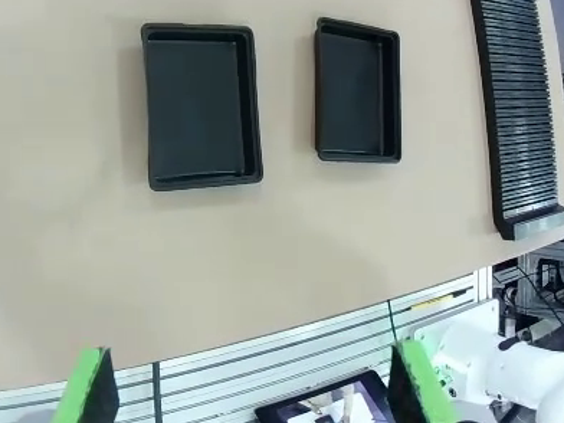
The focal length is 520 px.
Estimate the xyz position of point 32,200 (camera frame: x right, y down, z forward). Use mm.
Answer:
(-274, -11, 526)

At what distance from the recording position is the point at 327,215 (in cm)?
70.2

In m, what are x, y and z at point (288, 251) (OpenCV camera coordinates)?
(0.009, 0.052, 0.678)

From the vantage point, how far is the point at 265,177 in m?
0.654

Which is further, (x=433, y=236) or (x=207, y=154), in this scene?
(x=433, y=236)

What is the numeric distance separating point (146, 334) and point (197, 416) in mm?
263

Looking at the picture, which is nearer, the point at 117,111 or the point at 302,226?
the point at 117,111

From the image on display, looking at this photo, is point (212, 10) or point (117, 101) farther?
point (212, 10)

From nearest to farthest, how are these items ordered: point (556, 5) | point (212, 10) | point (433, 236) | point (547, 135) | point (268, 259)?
point (212, 10)
point (268, 259)
point (433, 236)
point (547, 135)
point (556, 5)

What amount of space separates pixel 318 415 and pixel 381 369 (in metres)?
0.175

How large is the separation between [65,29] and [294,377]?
0.648m

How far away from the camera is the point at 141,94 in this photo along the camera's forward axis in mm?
574

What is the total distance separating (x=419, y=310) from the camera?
3.188 feet

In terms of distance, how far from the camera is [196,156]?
610 mm

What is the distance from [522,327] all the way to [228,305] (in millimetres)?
2019

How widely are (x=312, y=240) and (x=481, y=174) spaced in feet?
1.133

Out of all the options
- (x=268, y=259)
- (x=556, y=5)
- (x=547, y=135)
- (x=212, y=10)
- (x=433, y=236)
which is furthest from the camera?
(x=556, y=5)

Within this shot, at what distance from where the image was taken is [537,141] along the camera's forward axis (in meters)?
0.878

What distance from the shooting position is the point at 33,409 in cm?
66.5

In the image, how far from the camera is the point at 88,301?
1.849 ft

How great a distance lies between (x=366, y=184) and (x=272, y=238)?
0.162 m

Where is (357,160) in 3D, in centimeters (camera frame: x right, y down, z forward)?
(10.0, -6.7, 67.8)

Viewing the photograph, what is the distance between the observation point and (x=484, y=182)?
843 mm
